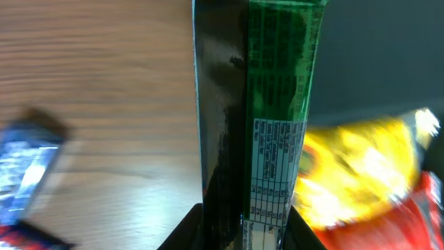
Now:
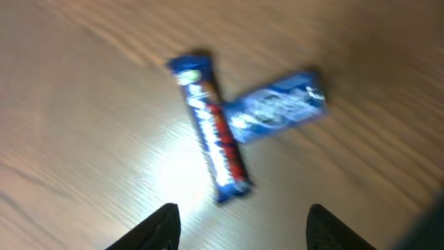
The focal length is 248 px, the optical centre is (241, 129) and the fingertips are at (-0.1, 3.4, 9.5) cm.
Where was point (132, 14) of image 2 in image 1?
out of view
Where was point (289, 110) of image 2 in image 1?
[20, 167]
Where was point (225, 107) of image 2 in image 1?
out of view
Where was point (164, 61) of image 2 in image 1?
out of view
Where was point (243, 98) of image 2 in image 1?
out of view
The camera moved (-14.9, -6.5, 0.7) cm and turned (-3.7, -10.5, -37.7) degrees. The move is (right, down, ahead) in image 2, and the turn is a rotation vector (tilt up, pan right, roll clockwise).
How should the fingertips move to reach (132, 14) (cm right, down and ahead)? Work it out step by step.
Match in image 1: out of view, so can't triangulate
Depth by eye ≈ 23.5 cm
Right of the camera = (x - centre x) · depth / focal length = (132 - 241) · 23.5 / 248 = -10.3 cm
Down from the camera = (y - centre y) · depth / focal length = (14 - 129) · 23.5 / 248 = -10.9 cm
From the fingertips = (right, down, depth) - fingertips = (-10.3, -10.9, 23.5) - (-0.1, 3.4, 9.5) = (-10.2, -14.3, 14.0) cm
Between the fingers? no
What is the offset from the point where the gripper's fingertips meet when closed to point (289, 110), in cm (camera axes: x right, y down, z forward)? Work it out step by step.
Match in image 1: (20, 167)
Lens distortion: small
Without the rotation = (20, 167) rotated by (3.7, 10.5, 37.7) degrees = (111, 35)
Disparity in x = 111 - 289 = -178 px
Pixels from centre = 111 - 241 = -130 px
Depth = (focal length · move right - pixels from centre · move ahead) / disparity = (248 · (-14.9) - (-130) · 0.7) / (-178) = (-3695.2 - (-91)) / (-178) = -3604.2 / (-178) = 20.2 cm
Right of the camera = (x - centre x) · depth / focal length = (289 - 241) · 20.2 / 248 = 3.9 cm
Down from the camera = (y - centre y) · depth / focal length = (110 - 129) · 20.2 / 248 = -1.5 cm
From the fingertips = (right, down, depth) - fingertips = (3.9, -1.5, 20.2) - (-0.1, 3.4, 9.5) = (4.0, -4.9, 10.7) cm
Between the fingers? no
